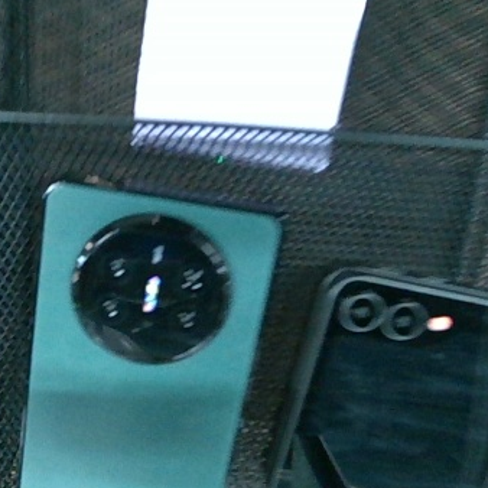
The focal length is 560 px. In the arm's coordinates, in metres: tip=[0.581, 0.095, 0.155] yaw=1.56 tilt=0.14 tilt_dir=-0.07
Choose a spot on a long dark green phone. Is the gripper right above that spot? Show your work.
Long dark green phone: pixel (146, 389)
Spot straight below the gripper: (137, 419)
Gap right in the picture ≈ 0.004 m
Gap up in the picture ≈ 0.010 m
Picture right, in the arm's axes = (cos(yaw), sin(yaw)) = (cos(1.56), sin(1.56)) = (0.011, 1.000)
Picture up, in the arm's axes = (-sin(yaw), cos(yaw)) = (-1.000, 0.011)
Move = gap right · picture right + gap up · picture up = 0.004 · (0.011, 1.000) + 0.010 · (-1.000, 0.011) = (-0.010, 0.004) m
Target = tip + move = (0.581, 0.095) + (-0.010, 0.004) = (0.571, 0.099) m
Distance to move = √((-0.010)² + 0.004²) = 0.011 m
Lined up (within 0.02 m)? 0.011 < 0.02, so yes
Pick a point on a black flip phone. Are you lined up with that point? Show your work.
Black flip phone: pixel (420, 394)
Spot straight below the gripper: (137, 419)
Gap right in the picture ≈ 0.089 m
Gap up in the picture ≈ 0.008 m
Picture right, in the arm's axes = (cos(yaw), sin(yaw)) = (cos(1.56), sin(1.56)) = (0.011, 1.000)
Picture up, in the arm's axes = (-sin(yaw), cos(yaw)) = (-1.000, 0.011)
Move = gap right · picture right + gap up · picture up = 0.089 · (0.011, 1.000) + 0.008 · (-1.000, 0.011) = (-0.007, 0.089) m
Target = tip + move = (0.581, 0.095) + (-0.007, 0.089) = (0.574, 0.184) m
Distance to move = √((-0.007)² + 0.089²) = 0.089 m
Lined up (within 0.02 m)? 0.089 ≥ 0.02, so no
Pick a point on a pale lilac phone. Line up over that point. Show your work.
Pale lilac phone: pixel (254, 18)
Spot straight below the gripper: (137, 419)
Gap right in the picture ≈ 0.043 m
Gap up in the picture ≈ 0.126 m
Picture right, in the arm's axes = (cos(yaw), sin(yaw)) = (cos(1.56), sin(1.56)) = (0.011, 1.000)
Picture up, in the arm's axes = (-sin(yaw), cos(yaw)) = (-1.000, 0.011)
Move = gap right · picture right + gap up · picture up = 0.043 · (0.011, 1.000) + 0.126 · (-1.000, 0.011) = (-0.126, 0.044) m
Target = tip + move = (0.581, 0.095) + (-0.126, 0.044) = (0.455, 0.139) m
Distance to move = √((-0.126)² + 0.044²) = 0.133 m
Lined up before moving (within 0.02 m)? 0.133 ≥ 0.02, so no
